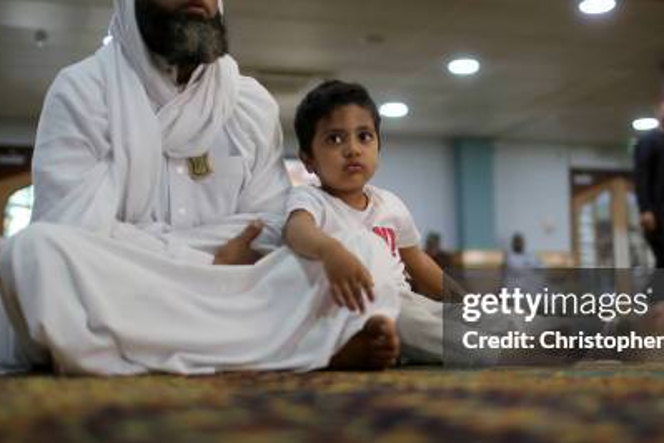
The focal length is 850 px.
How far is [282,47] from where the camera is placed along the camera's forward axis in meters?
8.40

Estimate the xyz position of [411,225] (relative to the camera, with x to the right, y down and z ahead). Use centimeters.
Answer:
(23, 1, 246)

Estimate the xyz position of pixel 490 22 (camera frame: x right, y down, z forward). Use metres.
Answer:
(1.42, -1.79, 7.59)

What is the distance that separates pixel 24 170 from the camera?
1229 cm

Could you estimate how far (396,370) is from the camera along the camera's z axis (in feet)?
6.94

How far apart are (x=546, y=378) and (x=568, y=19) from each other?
6.25 m

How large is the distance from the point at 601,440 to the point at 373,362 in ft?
3.45

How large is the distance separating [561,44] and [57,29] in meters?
4.79

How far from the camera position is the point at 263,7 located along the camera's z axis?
7219 millimetres

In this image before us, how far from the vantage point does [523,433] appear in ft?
3.52

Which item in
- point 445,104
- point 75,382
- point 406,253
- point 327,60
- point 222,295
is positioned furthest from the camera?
point 445,104

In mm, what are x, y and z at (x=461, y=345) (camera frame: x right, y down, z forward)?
(337, 321, 2203)

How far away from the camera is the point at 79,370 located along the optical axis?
1844 mm

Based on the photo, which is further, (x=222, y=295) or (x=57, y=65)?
(x=57, y=65)

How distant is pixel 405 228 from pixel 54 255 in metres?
1.00

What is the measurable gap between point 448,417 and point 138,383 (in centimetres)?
72

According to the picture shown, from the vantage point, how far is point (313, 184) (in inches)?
98.2

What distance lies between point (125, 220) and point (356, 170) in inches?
25.0

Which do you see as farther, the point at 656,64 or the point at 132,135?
the point at 656,64

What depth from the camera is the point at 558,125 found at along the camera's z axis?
1246cm

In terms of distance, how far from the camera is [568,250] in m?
14.1

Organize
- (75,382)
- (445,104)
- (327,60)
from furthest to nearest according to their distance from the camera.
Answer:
(445,104) → (327,60) → (75,382)

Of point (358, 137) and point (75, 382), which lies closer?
point (75, 382)
